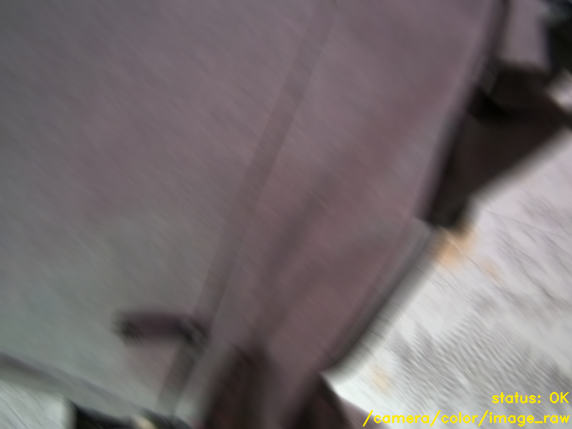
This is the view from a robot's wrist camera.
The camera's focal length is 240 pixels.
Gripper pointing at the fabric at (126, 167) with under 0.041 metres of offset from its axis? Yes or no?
no
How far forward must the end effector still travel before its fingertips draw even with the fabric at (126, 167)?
0.037 metres
